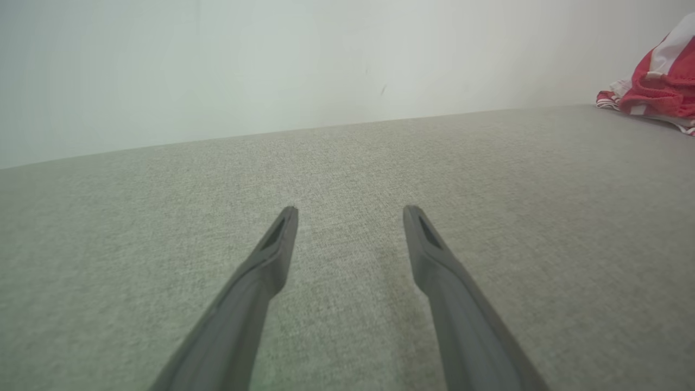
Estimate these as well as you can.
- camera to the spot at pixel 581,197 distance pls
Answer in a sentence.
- The spot at pixel 581,197 has a depth from the camera of 17.0 cm.
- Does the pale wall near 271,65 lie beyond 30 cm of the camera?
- Yes.
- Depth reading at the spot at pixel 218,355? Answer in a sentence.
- The spot at pixel 218,355 lies at roughly 5.5 cm from the camera.
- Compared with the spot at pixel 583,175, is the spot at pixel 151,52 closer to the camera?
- No.
